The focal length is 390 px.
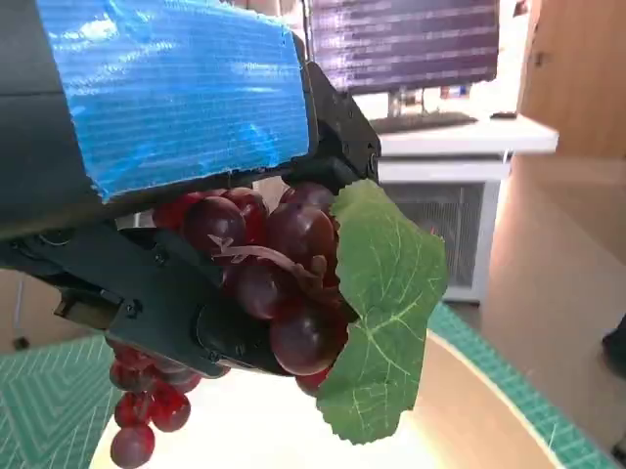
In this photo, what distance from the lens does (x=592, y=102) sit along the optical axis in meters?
2.726

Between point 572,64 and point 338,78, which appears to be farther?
point 572,64

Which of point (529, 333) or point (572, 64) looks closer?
point (529, 333)

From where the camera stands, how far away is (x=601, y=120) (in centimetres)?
270.7

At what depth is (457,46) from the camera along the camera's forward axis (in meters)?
1.118

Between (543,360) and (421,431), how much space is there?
1.153 meters

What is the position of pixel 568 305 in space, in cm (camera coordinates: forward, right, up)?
(141.0, 95.4, -25.4)

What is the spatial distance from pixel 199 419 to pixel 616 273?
6.150 ft

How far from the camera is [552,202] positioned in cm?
230.5

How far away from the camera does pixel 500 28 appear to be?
1.086 m

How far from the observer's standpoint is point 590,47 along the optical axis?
2.662 meters

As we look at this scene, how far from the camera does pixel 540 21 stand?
9.355 feet

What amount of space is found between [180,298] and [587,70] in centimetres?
351.1

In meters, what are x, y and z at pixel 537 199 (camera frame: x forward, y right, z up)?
(2.372, 1.407, 0.232)

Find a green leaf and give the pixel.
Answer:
(386, 303)

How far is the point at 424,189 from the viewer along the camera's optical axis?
4.551 ft

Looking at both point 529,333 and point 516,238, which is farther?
point 516,238

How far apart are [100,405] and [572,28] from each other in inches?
139.73
